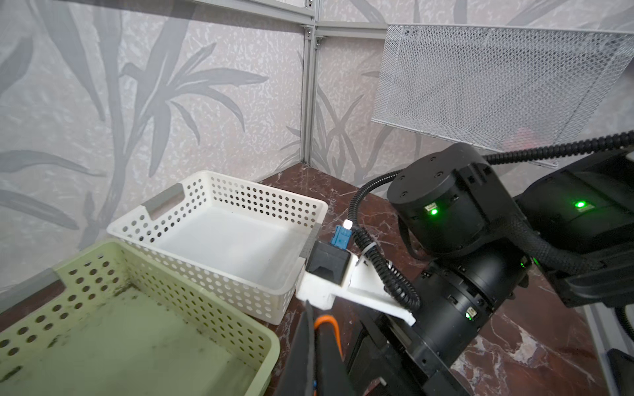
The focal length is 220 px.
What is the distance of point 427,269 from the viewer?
19.8cm

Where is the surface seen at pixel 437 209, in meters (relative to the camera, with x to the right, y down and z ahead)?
(0.084, 0.008, 0.154)

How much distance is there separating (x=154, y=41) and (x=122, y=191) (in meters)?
0.258

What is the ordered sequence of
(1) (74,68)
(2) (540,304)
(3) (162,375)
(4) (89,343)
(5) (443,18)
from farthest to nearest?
(5) (443,18) → (2) (540,304) → (1) (74,68) → (4) (89,343) → (3) (162,375)

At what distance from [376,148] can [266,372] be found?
0.591m

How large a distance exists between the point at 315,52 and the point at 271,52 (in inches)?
5.70

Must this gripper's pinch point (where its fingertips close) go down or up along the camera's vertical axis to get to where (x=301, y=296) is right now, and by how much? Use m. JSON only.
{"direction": "down", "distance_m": 0.021}

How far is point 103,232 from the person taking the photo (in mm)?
417

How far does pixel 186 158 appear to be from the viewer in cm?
49.7

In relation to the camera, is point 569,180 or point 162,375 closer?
point 569,180

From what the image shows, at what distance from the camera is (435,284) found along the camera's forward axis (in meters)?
0.181

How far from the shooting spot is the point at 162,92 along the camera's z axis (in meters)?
0.418

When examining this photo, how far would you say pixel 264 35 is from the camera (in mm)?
542

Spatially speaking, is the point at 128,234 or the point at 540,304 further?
the point at 540,304

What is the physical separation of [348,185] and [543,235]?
51.7 centimetres

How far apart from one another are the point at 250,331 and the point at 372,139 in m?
0.571

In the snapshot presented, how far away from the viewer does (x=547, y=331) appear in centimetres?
34.9

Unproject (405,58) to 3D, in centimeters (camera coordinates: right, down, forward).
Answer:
(19.9, -28.9, 49.7)

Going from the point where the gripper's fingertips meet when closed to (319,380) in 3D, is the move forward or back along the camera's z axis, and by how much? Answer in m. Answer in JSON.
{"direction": "back", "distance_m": 0.033}

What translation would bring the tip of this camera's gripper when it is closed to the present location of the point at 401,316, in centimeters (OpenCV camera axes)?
(6.4, 3.2, 7.0)

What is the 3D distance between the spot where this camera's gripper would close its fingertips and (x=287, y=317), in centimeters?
26.8

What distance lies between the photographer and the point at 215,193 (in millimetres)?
508

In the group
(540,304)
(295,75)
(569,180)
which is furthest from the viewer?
(295,75)

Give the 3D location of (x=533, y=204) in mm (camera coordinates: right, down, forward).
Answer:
(156, 5, 159)

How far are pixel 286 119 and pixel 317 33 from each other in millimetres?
236

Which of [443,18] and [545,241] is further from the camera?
[443,18]

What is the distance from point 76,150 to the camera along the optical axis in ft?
1.153
